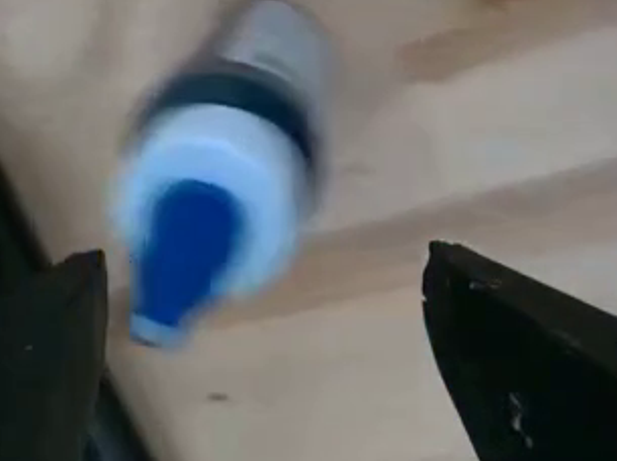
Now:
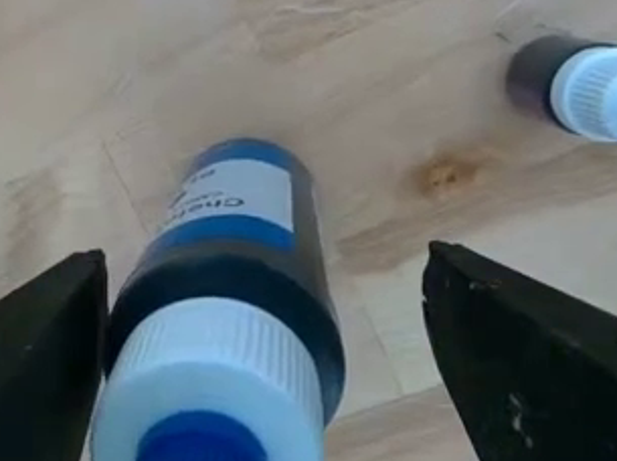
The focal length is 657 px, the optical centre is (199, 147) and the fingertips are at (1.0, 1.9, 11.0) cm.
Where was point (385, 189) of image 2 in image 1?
[450, 0]
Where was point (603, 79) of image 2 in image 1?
out of view
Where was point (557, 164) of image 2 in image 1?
out of view
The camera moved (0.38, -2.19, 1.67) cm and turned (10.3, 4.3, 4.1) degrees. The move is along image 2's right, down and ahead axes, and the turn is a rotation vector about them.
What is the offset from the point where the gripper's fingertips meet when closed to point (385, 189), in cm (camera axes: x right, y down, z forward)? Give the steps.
Match in image 1: (450, 0)
Lens distortion: small
Corrected for the turn = (450, 0) rotated by (-10.3, -4.3, -4.1) degrees = (383, 108)
Disparity in y = 108 - 189 = -81 px
Pixels from centre = 108 - 147 = -39 px
Depth = (focal length · move down - pixels from centre · move ahead) / disparity = (657 · (-2.19) - (-39) · 1.67) / (-81) = (-1438.83 - (-65.13)) / (-81) = -1373.7 / (-81) = 17.0 cm
Right of the camera = (x - centre x) · depth / focal length = (385 - 199) · 17.0 / 657 = 4.8 cm
Down from the camera = (y - centre y) · depth / focal length = (189 - 147) · 17.0 / 657 = 1.1 cm
From the fingertips = (right, down, depth) - fingertips = (4.8, 1.1, 17.0) - (1.0, 1.9, 11.0) = (3.8, -0.8, 6.0) cm
Between the fingers? no
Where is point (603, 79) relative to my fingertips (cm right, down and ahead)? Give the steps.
Match in image 1: out of view, so can't triangulate
Depth ≈ 12.0 cm
Right of the camera = (x - centre x) · depth / focal length = (603 - 199) · 12.0 / 657 = 7.4 cm
Down from the camera = (y - centre y) · depth / focal length = (79 - 147) · 12.0 / 657 = -1.2 cm
From the fingertips = (right, down, depth) - fingertips = (7.4, -1.2, 12.0) - (1.0, 1.9, 11.0) = (6.4, -3.1, 1.0) cm
Between the fingers? no
